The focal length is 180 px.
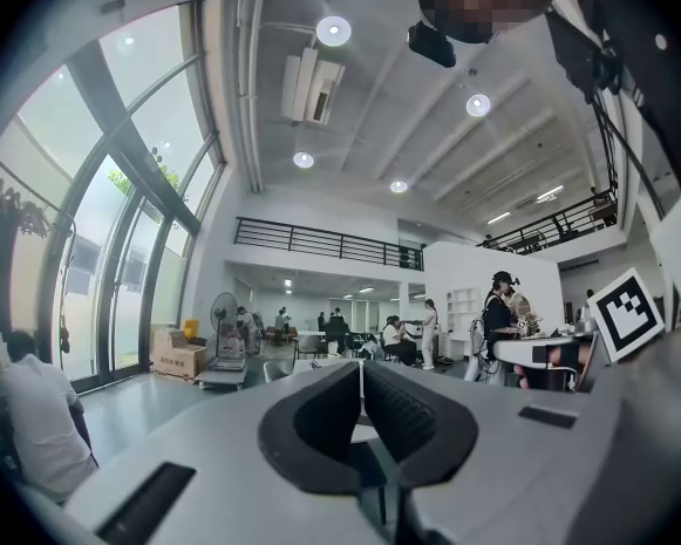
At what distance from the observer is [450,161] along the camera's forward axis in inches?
173.56

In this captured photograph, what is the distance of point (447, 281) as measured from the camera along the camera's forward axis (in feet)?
14.65

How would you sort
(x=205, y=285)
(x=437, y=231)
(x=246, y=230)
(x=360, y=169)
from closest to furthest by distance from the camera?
(x=205, y=285) < (x=246, y=230) < (x=360, y=169) < (x=437, y=231)

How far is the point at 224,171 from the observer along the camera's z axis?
346.1cm

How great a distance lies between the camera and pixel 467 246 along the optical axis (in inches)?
157.98

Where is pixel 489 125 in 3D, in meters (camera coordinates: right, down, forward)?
(3.834, -3.936, 2.875)

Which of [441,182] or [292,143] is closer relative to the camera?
[292,143]

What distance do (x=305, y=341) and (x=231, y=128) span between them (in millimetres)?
4562

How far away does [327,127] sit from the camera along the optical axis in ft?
13.01

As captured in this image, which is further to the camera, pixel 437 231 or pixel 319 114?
pixel 437 231

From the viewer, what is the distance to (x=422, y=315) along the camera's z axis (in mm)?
7380

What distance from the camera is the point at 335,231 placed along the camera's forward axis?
17.370 feet

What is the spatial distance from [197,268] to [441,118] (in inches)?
260.93

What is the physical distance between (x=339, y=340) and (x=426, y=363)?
1.96 m

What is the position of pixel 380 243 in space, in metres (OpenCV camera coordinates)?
(1.285, -0.955, 5.568)

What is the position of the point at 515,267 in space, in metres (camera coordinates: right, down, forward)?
(3.727, -0.094, 2.762)

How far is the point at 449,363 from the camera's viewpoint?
11.056ft

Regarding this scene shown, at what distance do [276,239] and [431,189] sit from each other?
19.180 feet

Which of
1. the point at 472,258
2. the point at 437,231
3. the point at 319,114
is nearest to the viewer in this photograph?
the point at 319,114

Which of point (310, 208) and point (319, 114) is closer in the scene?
point (319, 114)

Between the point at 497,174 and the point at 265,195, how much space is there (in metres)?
7.58

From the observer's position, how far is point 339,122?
3.83 m

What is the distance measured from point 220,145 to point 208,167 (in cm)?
54.3
